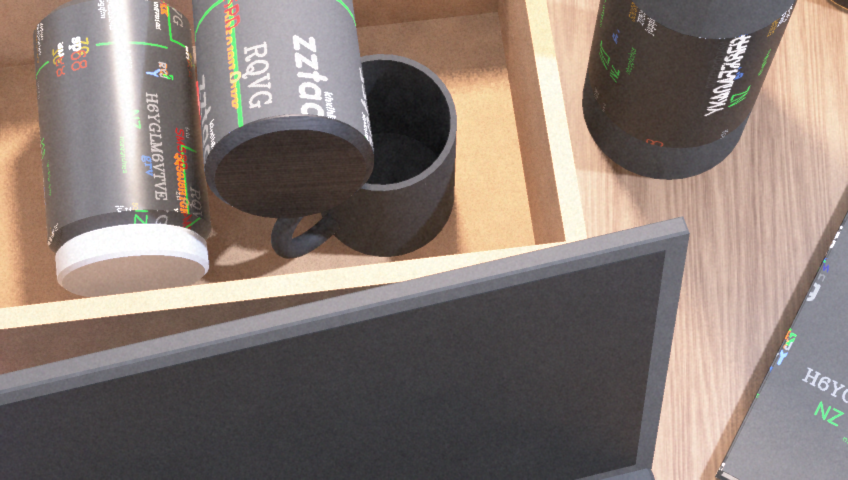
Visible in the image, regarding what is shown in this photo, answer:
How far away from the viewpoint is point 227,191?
727 mm

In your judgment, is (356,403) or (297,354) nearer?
(297,354)

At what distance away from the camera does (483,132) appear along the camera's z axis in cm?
87.9

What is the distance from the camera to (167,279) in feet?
2.603

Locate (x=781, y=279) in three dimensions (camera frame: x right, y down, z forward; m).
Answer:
(0.183, 0.020, 0.851)

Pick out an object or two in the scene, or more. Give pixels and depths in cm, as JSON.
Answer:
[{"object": "mug", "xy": [400, 155], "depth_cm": 86.9}, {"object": "can", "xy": [281, 104], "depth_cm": 69.8}]

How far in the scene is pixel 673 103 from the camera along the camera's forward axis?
0.789 meters

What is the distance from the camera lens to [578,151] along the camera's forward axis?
878mm

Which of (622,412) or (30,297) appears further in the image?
(30,297)

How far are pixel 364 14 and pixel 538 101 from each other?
157 mm

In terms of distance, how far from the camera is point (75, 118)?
770mm

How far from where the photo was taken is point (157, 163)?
0.766m

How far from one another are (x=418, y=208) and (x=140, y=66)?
14.8 cm

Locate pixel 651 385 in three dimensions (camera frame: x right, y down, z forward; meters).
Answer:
(0.099, 0.064, 0.727)

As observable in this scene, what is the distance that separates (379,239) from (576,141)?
12.5 centimetres

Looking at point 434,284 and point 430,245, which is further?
point 430,245

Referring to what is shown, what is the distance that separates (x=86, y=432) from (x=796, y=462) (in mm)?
349

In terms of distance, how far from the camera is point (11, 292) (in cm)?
84.7
